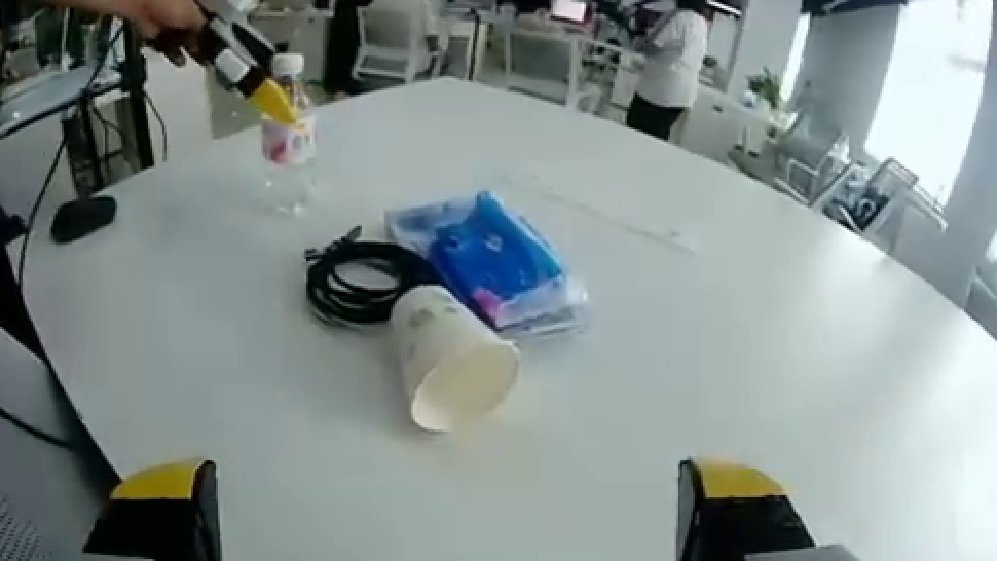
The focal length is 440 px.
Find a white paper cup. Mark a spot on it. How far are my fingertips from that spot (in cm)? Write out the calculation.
Where the fingertips would meet: pixel (482, 456), depth: about 12.8 cm
White paper cup: pixel (461, 370), depth: about 25.4 cm
Forward = object depth - fingertip depth = 25.4 - 12.8 = 12.6 cm
Right of the fingertips: about -0.2 cm
Down from the fingertips: about -0.1 cm
Straight-line distance = sqrt(forward^2 + right^2 + down^2) = sqrt(12.6^2 + (-0.2)^2 + (-0.1)^2) = 12.6 cm
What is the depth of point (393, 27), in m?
2.669
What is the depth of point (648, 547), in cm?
20.6
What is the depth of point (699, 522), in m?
0.072
